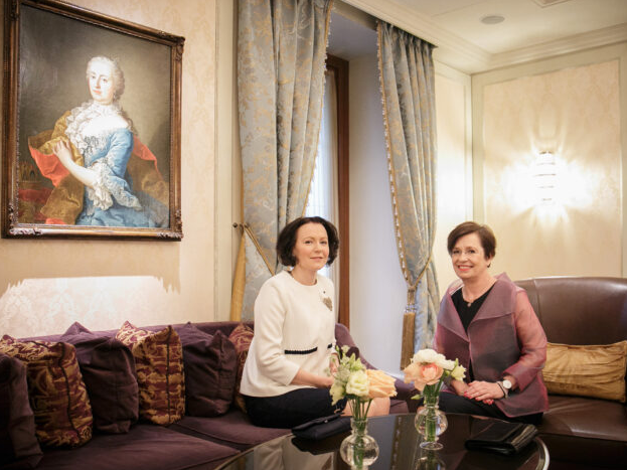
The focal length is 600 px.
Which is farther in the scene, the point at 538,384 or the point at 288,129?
the point at 288,129

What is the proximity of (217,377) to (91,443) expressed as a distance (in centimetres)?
61

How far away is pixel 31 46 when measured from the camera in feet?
8.58

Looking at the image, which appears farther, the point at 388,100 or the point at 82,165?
the point at 388,100

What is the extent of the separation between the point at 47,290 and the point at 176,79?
4.10 ft

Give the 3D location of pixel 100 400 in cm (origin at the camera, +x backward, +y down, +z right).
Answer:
(-230, 62, -81)

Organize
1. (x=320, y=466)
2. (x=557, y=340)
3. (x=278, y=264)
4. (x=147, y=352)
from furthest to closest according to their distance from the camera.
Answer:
1. (x=278, y=264)
2. (x=557, y=340)
3. (x=147, y=352)
4. (x=320, y=466)

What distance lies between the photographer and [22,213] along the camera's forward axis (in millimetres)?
2575

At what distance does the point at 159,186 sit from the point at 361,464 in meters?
1.90

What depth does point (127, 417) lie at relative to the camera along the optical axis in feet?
7.69

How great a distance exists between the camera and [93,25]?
284cm

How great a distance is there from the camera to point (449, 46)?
513 centimetres

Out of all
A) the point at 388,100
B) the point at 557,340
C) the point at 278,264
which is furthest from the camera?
the point at 388,100

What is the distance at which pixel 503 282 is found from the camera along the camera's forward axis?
260 centimetres

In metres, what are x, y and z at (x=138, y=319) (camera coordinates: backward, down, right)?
(-2.98, 0.42, -0.86)

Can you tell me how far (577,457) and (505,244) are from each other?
11.0ft

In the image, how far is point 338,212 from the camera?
5.04m

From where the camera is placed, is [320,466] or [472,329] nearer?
[320,466]

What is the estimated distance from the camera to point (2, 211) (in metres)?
2.52

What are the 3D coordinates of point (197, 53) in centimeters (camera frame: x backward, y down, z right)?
(-330, -99, -63)

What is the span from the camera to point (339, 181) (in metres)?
5.10

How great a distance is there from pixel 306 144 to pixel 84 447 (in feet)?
7.41

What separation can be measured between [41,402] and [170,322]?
1071 mm
